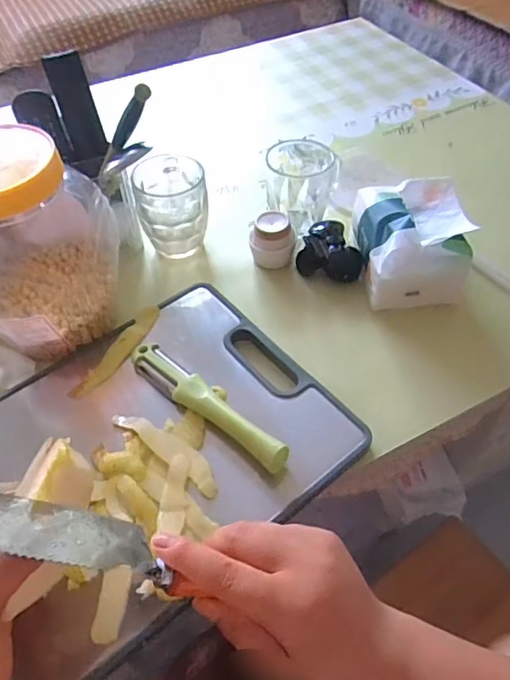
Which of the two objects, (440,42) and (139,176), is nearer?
(139,176)

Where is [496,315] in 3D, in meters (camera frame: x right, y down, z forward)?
(0.243, -0.025, 0.516)

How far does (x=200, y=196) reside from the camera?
547 mm

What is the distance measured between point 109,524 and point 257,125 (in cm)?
67.3

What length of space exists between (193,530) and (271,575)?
118 mm

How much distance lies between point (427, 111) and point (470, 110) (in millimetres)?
72

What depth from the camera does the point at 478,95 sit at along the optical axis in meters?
0.807

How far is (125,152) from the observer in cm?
52.5

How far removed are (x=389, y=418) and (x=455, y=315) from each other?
14.2cm

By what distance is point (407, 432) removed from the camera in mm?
445

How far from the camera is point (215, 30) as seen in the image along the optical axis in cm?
133.3

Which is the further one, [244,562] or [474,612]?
[474,612]

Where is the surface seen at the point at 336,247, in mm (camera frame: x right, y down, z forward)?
(87, -99, 550)

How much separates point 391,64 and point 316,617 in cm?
89.6

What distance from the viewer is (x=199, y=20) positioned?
131.2 cm

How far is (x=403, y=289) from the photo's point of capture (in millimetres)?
508

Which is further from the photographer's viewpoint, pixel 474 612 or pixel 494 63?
pixel 494 63

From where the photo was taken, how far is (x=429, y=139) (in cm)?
73.7

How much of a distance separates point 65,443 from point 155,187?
0.349 metres

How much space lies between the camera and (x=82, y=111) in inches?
21.99

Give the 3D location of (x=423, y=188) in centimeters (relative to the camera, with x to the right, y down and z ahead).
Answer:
(17.6, -15.8, 53.8)

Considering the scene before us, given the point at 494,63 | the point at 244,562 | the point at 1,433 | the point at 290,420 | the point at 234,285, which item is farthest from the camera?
the point at 494,63

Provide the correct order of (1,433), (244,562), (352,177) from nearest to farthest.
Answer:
(244,562), (1,433), (352,177)
